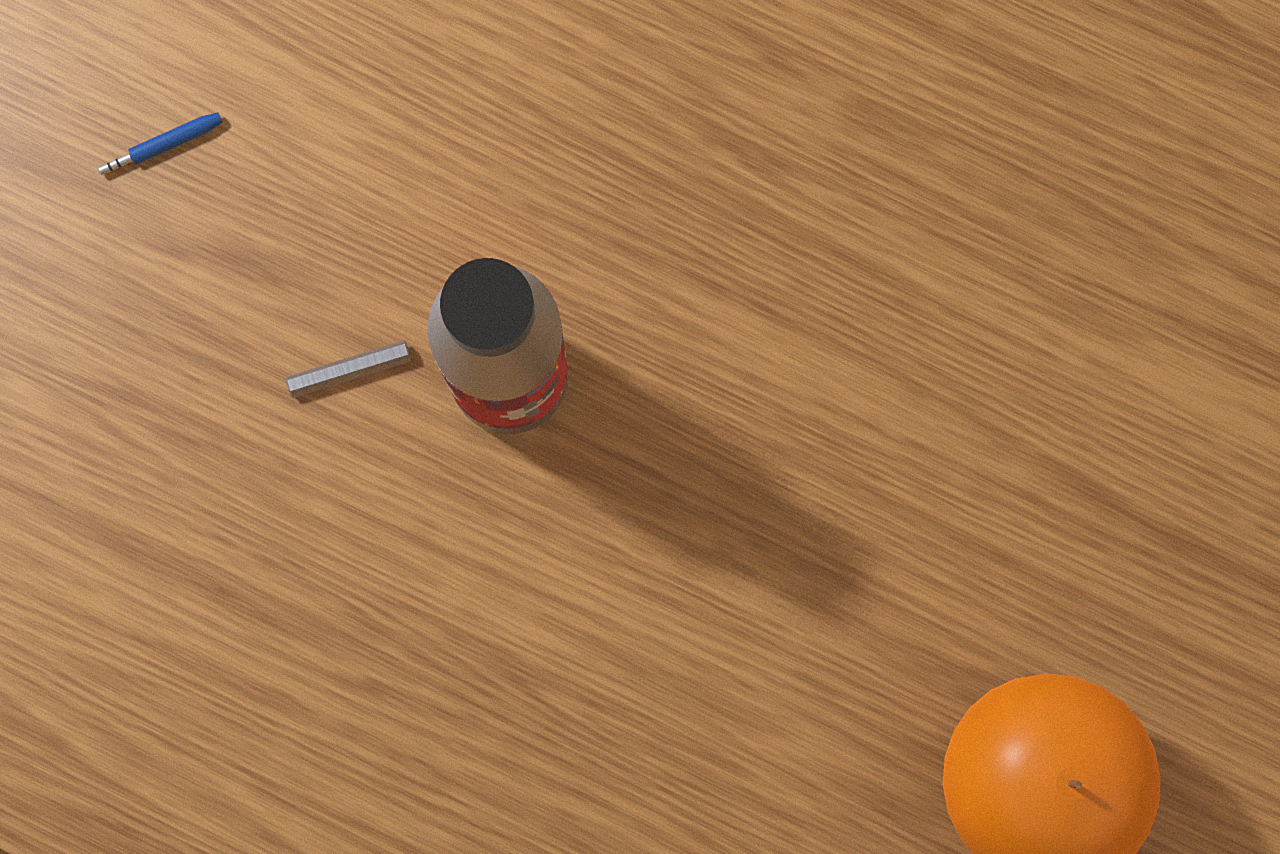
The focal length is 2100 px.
Question: How far off is point (424, 360) from the bottle at (499, 345)? Tell me briefly.
Answer: Looks like 5.7 in.

Question: How far off is the plug at (165, 142) from point (858, 231)? Tell me briefly.
Answer: Looks like 10.7 in.

Question: How far off is point (158, 278) from point (1012, 754)? Tell me briefly.
Answer: Looks like 14.5 in.

Question: How far off is point (607, 433) from point (125, 156)? Tell me briefly.
Answer: Looks like 8.5 in.

Question: Who's closer to the camera, the plug at (165, 142) or the bottle at (499, 345)? Answer in a sentence.
Answer: The nearer one is the bottle.

Question: From where this photo was taken, how far away is point (858, 231)? Tell me briefly.
Answer: Maybe 32.3 in.

